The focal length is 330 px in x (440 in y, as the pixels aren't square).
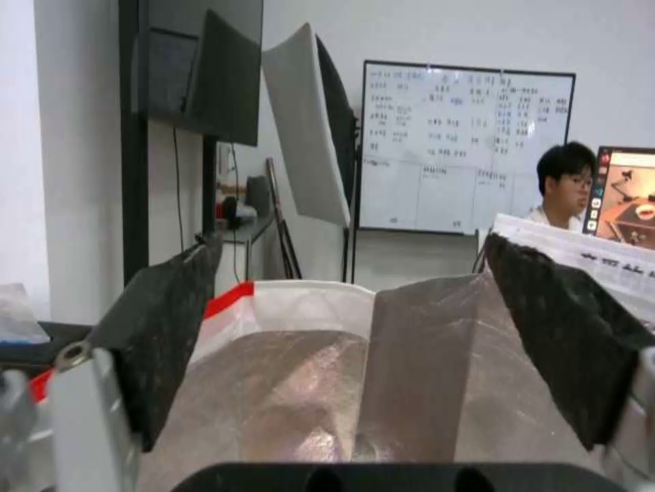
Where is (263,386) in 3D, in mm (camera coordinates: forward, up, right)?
(247, -78, -49)

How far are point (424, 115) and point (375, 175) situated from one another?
19.98 inches

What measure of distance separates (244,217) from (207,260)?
202.8cm

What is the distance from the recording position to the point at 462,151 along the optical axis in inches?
103.25

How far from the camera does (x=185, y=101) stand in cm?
74.6

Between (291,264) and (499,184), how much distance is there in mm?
1782

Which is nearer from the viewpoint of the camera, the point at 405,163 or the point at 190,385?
the point at 190,385

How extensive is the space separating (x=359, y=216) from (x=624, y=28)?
243.6cm

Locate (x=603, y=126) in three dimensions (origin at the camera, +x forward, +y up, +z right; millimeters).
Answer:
(2768, 755, 2320)

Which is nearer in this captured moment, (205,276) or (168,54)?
(205,276)

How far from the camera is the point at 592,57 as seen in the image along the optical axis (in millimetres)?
2692

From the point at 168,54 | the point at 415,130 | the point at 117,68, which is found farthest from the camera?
the point at 415,130

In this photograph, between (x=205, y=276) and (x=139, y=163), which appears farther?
(x=139, y=163)

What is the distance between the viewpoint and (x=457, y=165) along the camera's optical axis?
2.636 m

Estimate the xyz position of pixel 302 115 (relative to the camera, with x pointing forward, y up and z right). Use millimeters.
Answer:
(1585, 467, -124)

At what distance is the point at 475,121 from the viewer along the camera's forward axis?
8.522 ft

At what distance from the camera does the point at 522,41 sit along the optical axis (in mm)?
2668

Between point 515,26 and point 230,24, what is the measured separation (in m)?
2.585

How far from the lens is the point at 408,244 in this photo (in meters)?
2.858

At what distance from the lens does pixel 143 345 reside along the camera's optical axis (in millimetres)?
78

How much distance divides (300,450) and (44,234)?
65.6 centimetres

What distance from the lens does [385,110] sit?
255.4 cm

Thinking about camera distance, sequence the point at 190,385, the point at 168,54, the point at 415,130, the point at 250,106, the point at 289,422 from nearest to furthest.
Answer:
1. the point at 190,385
2. the point at 289,422
3. the point at 168,54
4. the point at 250,106
5. the point at 415,130
